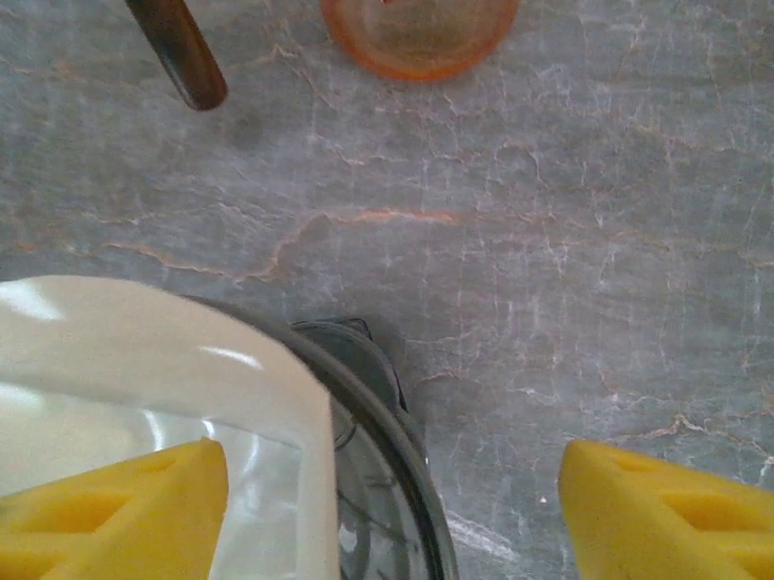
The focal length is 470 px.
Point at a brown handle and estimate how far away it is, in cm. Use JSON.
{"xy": [171, 29], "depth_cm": 19.1}
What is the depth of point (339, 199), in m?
0.254
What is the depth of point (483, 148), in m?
0.250
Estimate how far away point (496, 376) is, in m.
0.246
